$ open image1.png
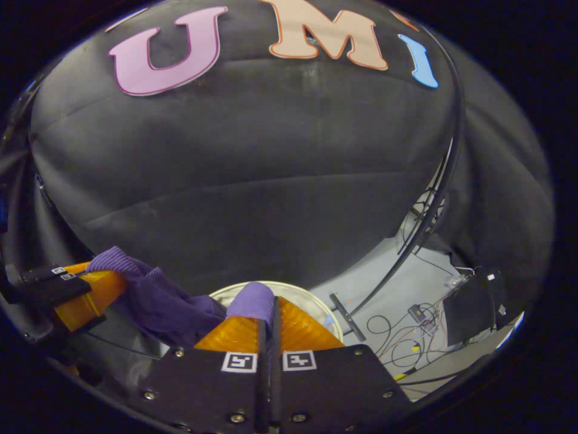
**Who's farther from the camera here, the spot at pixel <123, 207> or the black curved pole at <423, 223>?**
The spot at pixel <123, 207>

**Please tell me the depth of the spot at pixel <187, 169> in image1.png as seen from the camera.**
40 cm

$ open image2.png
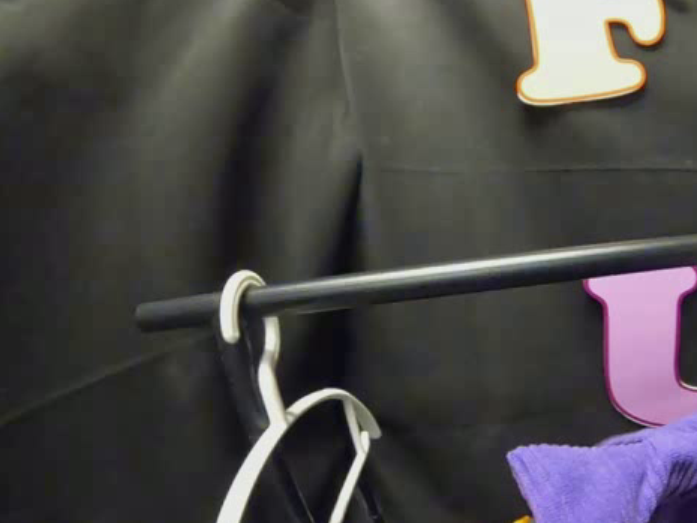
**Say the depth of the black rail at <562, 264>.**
20 cm

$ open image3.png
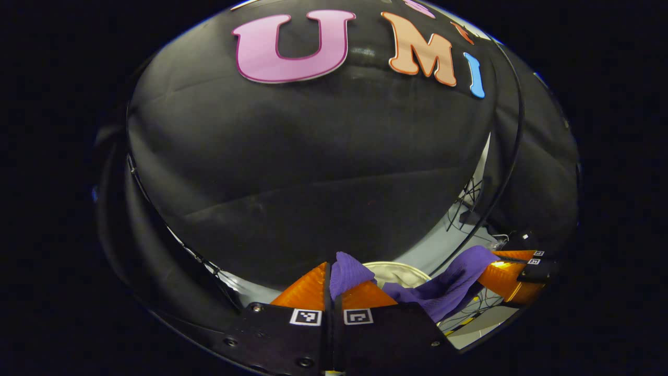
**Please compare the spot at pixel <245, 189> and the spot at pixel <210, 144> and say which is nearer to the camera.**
The spot at pixel <210, 144>

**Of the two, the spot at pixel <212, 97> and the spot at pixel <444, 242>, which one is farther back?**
The spot at pixel <444, 242>

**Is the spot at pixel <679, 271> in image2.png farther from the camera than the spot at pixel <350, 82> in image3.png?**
Yep

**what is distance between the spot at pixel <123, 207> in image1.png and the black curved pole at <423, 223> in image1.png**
70 cm

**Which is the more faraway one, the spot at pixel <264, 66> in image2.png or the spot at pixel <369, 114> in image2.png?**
The spot at pixel <369, 114> in image2.png

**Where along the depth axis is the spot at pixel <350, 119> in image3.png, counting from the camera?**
36 cm

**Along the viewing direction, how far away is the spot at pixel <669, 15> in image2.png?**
47 cm

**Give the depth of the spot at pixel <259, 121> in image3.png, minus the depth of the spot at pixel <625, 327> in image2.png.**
-22 cm

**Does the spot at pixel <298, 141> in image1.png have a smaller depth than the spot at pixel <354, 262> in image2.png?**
Yep

